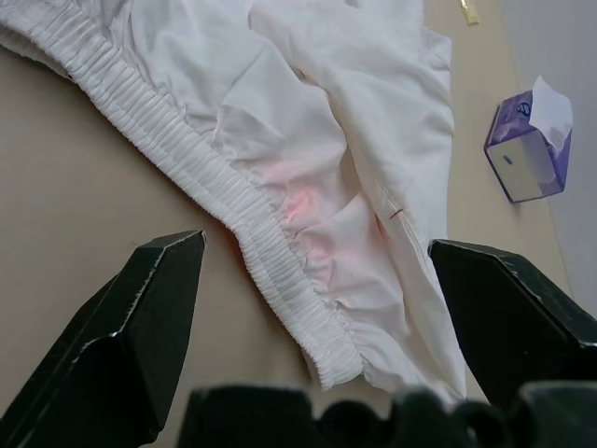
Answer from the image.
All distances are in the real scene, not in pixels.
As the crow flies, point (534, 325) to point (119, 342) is 6.8 cm.
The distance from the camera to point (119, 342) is 5.6 cm.
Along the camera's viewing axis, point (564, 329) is 5.7 cm out.
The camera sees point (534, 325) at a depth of 6.2 cm.
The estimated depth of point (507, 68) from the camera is 56.4 cm.
